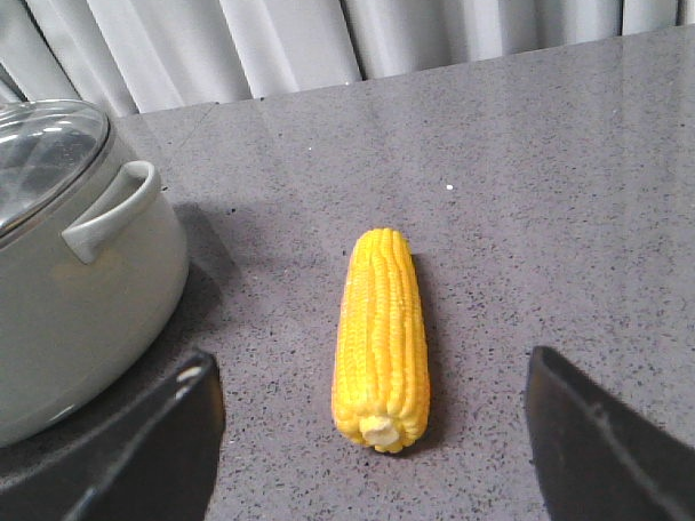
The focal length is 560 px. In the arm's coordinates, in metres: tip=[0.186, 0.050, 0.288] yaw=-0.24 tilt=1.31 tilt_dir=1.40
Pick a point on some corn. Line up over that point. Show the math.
Corn: pixel (380, 374)
Spot straight below the gripper: below the image
Error right in the image: about -0.029 m
Error up in the image: about 0.108 m
Image right, in the arm's axes = (cos(yaw), sin(yaw)) = (cos(-0.24), sin(-0.24)) = (0.971, -0.238)
Image up, in the arm's axes = (-sin(yaw), cos(yaw)) = (0.238, 0.971)
Move = error right * image right + error up * image up = -0.029 * (0.971, -0.238) + 0.108 * (0.238, 0.971) = (-0.002, 0.112) m
Target = tip + move = (0.186, 0.050) + (-0.002, 0.112) = (0.184, 0.162) m
Length of the move = sqrt((-0.002)^2 + 0.112^2) = 0.112 m
Lined up before moving (within 0.02 m)? 0.112 >= 0.02, so no
